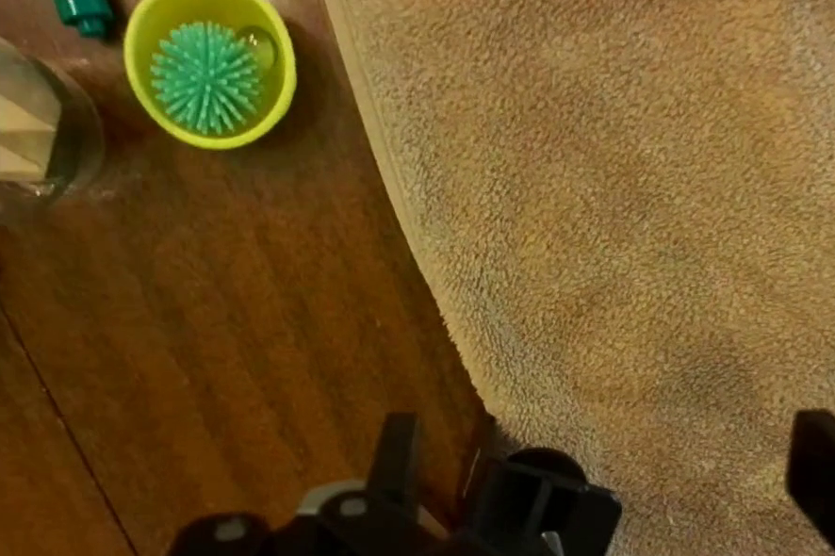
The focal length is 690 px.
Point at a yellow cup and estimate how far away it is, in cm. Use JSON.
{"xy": [214, 141], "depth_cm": 25.1}
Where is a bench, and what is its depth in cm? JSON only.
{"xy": [268, 331], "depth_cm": 30.3}
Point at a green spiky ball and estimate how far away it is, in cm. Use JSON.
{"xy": [206, 80], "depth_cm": 24.7}
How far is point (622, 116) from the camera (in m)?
0.279
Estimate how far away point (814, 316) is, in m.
0.301
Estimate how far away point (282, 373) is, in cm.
30.8
